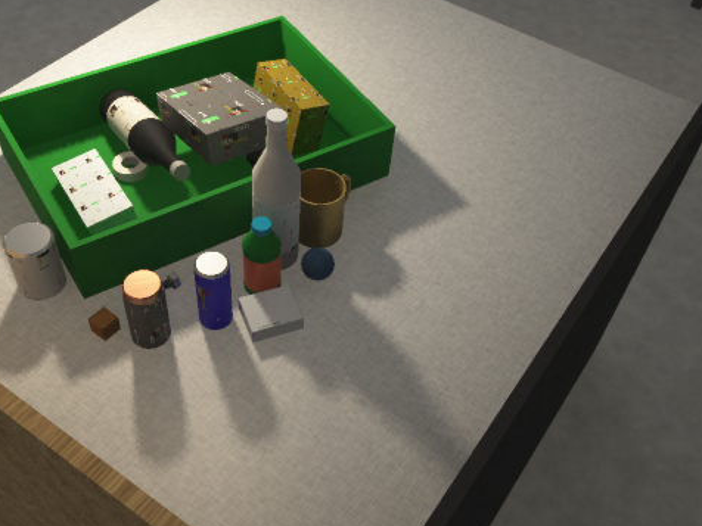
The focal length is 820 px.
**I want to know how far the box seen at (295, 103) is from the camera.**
149cm.

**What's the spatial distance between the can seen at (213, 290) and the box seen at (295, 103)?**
45cm.

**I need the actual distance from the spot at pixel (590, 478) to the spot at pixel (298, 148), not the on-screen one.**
124cm.

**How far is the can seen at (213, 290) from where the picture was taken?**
121cm.

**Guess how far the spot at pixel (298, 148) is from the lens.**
154cm.

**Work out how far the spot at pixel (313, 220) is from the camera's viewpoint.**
136cm.

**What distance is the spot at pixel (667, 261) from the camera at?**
270cm.

